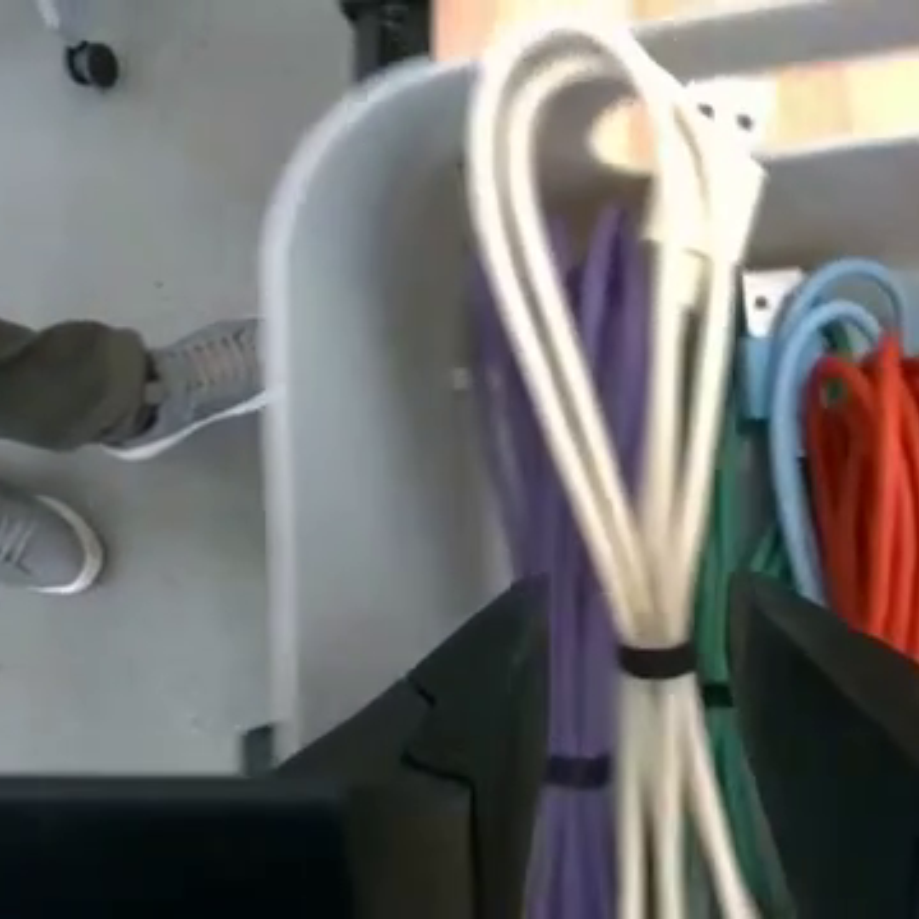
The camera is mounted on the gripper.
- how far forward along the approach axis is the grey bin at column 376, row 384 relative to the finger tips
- about 2.3 centimeters
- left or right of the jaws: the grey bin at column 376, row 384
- left
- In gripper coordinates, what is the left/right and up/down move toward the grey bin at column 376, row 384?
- 3.7 centimeters to the left, then 2.4 centimeters up
